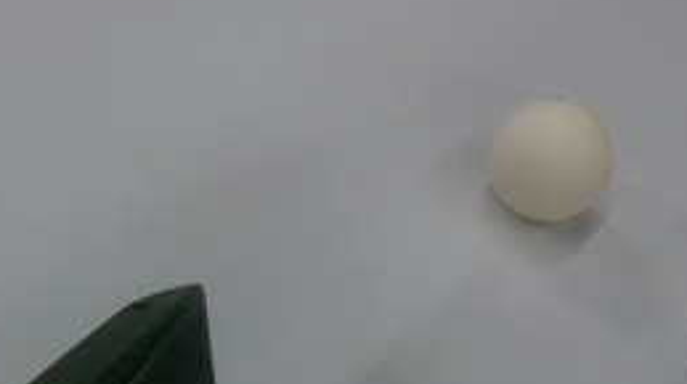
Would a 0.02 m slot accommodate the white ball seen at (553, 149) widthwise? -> no
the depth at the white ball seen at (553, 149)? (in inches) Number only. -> 6.9
